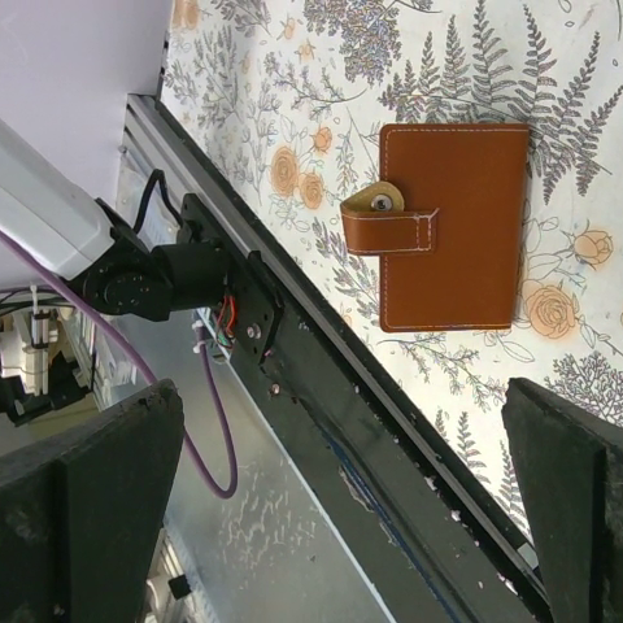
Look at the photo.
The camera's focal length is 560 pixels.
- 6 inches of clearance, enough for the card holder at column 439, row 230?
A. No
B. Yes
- B. Yes
